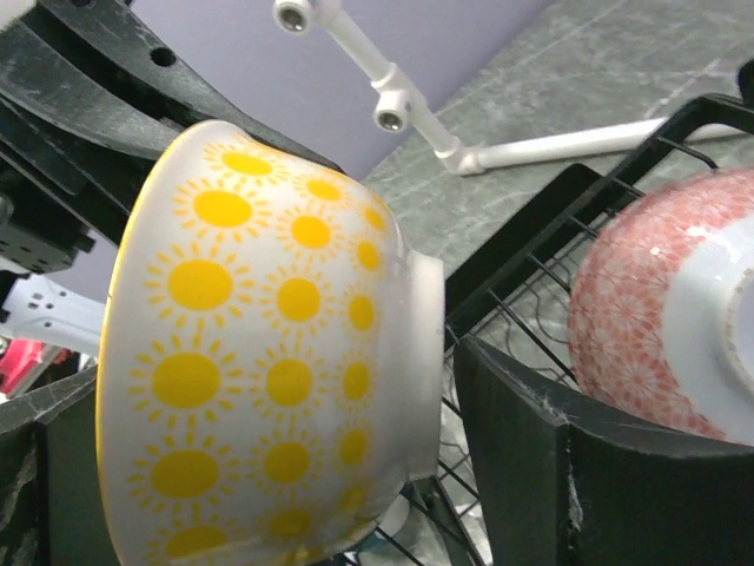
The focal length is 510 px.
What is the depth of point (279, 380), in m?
0.086
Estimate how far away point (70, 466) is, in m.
0.090
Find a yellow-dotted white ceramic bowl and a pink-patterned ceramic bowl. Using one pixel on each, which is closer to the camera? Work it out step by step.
Yellow-dotted white ceramic bowl: pixel (272, 341), depth ≈ 8.6 cm
Pink-patterned ceramic bowl: pixel (699, 307), depth ≈ 14.1 cm
Depths: 8.6 < 14.1
Closer: yellow-dotted white ceramic bowl
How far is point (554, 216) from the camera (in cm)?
48.8
